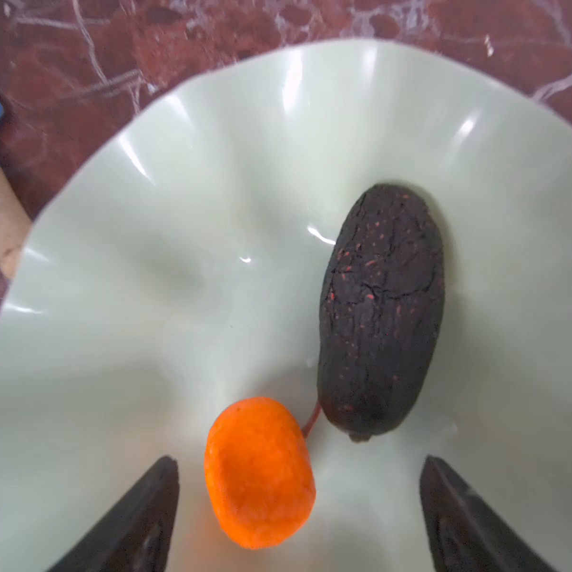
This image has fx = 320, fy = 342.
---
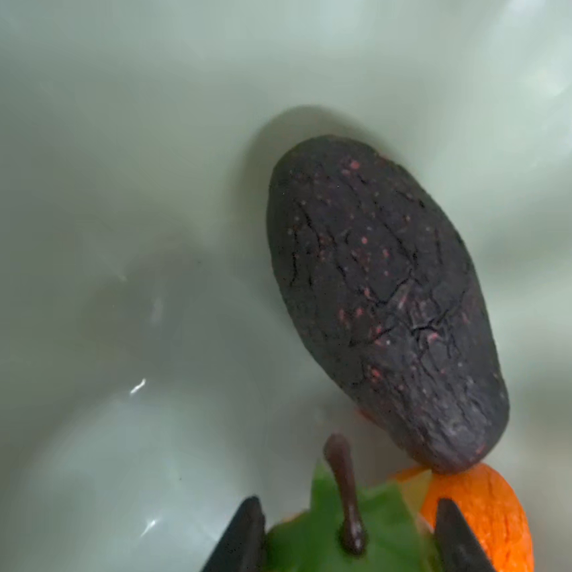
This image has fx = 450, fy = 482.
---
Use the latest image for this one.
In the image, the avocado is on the right.
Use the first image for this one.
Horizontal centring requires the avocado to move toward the left.
